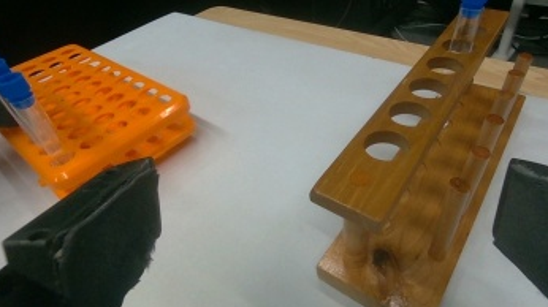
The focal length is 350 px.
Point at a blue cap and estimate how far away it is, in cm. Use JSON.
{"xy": [10, 84], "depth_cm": 20.7}
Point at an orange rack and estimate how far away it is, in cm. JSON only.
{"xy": [119, 116], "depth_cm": 29.0}
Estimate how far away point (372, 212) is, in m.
0.143
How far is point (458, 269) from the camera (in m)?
0.208
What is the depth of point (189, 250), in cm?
24.0
